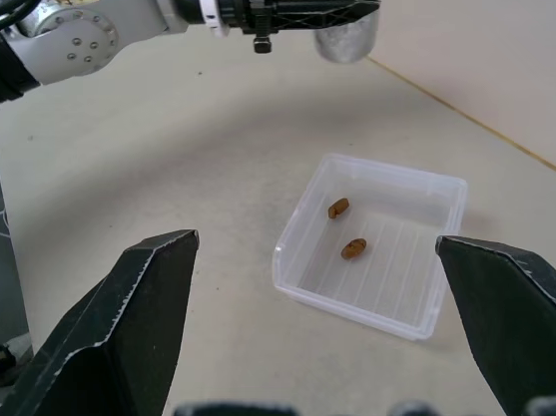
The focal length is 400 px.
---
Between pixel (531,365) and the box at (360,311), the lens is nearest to pixel (531,365).
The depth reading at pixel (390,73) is 384mm.
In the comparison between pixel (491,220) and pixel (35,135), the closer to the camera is pixel (491,220).
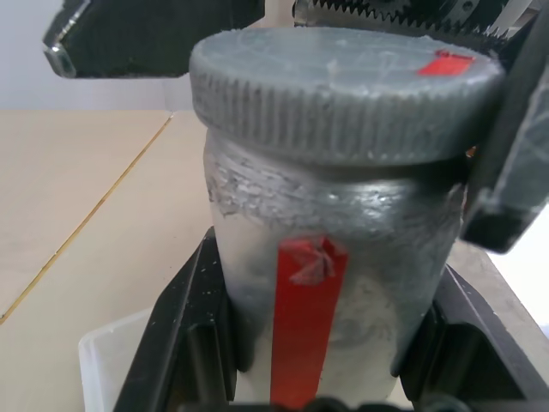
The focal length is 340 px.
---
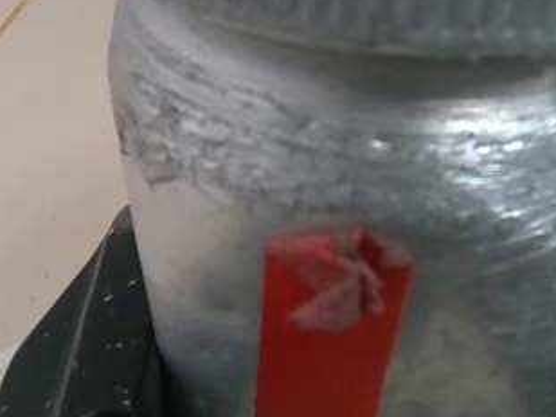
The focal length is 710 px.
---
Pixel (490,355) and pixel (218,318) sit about 21mm from each other.
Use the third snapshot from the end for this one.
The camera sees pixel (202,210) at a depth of 325mm.
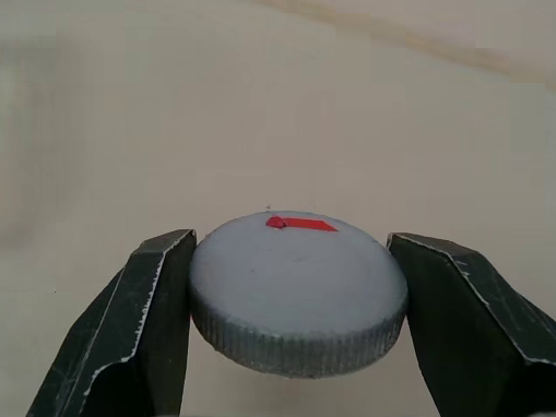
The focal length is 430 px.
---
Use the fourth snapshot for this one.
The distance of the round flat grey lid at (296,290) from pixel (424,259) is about 25mm.
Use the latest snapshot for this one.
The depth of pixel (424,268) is 84mm.
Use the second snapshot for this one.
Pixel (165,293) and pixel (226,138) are 33mm apart.
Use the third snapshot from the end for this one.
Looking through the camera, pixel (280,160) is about 51mm away.
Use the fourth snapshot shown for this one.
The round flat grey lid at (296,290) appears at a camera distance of 82mm.
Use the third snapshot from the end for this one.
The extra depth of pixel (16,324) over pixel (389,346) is 174mm.
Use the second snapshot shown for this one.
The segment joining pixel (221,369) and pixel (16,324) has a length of 250mm.
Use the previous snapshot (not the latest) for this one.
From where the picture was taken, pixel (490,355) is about 57mm away.
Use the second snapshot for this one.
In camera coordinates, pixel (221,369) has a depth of 64mm.
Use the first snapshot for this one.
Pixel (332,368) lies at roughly 237mm from the camera.
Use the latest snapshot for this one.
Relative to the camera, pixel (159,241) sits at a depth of 84mm.
